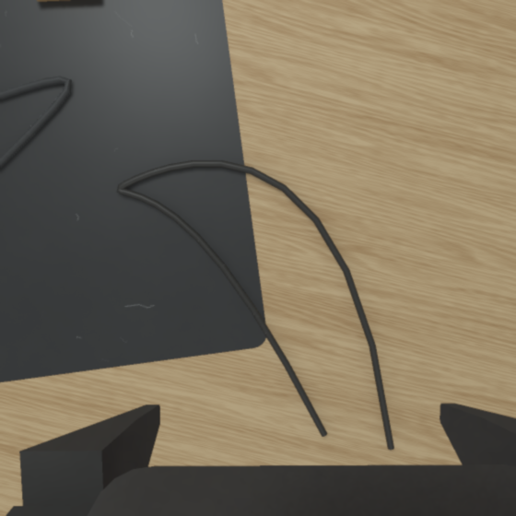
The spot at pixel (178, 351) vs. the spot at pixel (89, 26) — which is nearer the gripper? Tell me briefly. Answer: The spot at pixel (178, 351), it's closer.
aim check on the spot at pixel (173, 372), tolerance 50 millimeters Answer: no
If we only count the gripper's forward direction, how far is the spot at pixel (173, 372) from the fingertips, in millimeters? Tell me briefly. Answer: Approx. 211 millimeters.
